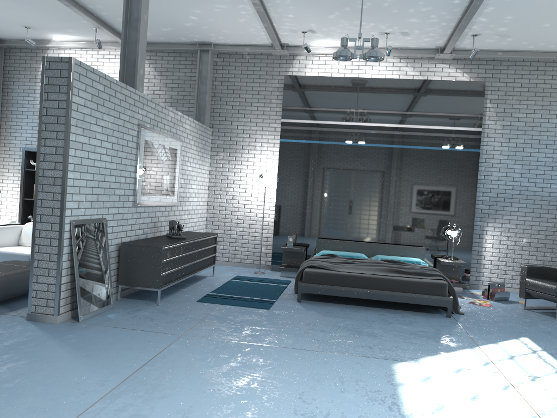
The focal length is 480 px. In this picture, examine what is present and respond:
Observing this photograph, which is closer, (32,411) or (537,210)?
(32,411)

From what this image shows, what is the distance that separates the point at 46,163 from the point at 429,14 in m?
5.28

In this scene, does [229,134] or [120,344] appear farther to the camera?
[229,134]

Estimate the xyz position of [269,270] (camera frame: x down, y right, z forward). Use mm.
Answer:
(1110, -163, 8748)

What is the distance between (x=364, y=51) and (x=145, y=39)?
3.91 m

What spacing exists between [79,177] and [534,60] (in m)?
7.39

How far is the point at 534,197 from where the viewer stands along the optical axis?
8094mm

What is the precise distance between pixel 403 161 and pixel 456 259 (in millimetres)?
1846

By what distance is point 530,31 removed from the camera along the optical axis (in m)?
7.03

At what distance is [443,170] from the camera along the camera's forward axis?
26.8 ft

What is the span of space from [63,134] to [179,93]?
15.6 feet

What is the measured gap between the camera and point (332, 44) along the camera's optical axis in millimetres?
8244

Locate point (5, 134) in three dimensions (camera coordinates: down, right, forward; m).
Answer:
(-1.48, -5.42, 9.58)

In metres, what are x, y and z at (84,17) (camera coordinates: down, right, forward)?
(-2.95, -3.00, 7.43)

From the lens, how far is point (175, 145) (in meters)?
7.13

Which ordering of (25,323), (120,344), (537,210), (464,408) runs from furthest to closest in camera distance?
1. (537,210)
2. (25,323)
3. (120,344)
4. (464,408)

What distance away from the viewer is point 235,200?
888 cm

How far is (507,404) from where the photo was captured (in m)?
3.39

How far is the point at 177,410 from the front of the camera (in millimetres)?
2935

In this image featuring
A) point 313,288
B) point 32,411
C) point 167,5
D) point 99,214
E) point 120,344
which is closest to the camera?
point 32,411

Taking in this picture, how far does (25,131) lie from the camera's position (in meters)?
9.51

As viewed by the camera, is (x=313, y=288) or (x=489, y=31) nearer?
(x=313, y=288)

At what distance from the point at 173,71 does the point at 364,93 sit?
3.56 m
